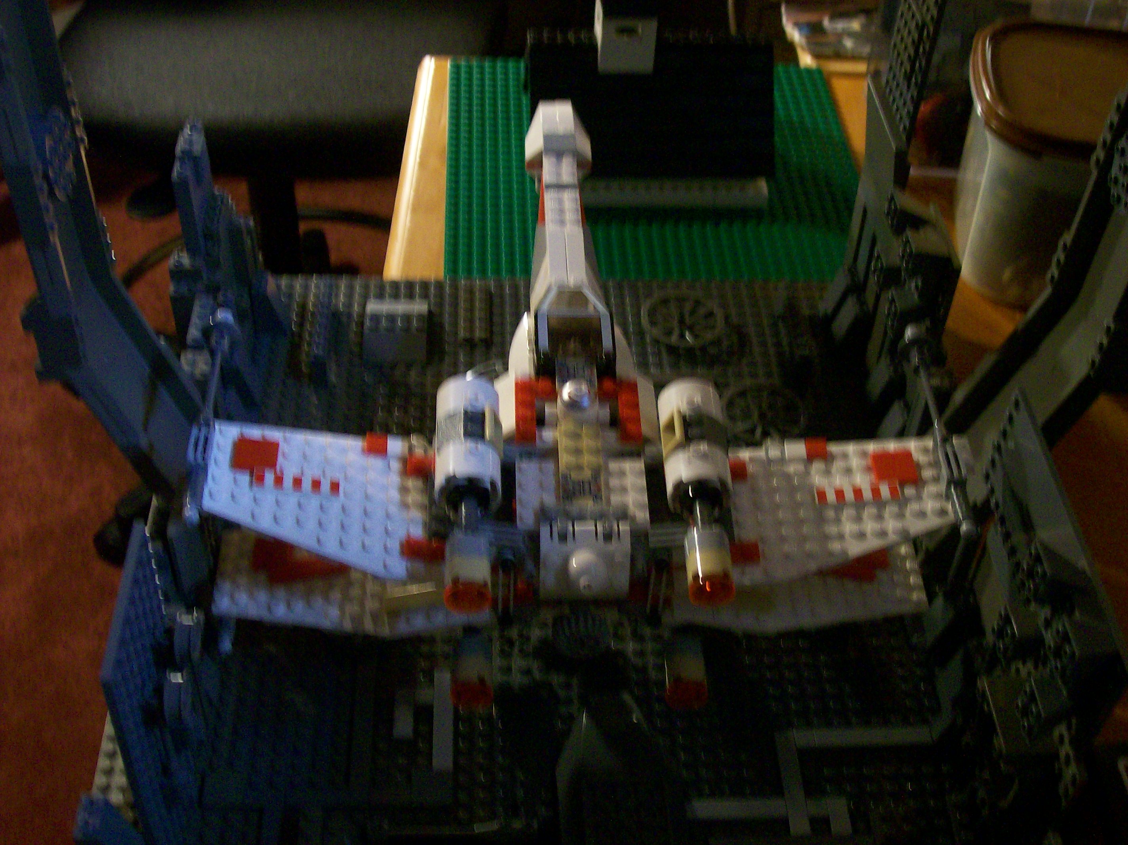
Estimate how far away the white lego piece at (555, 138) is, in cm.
72.7
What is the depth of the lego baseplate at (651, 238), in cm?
89.9
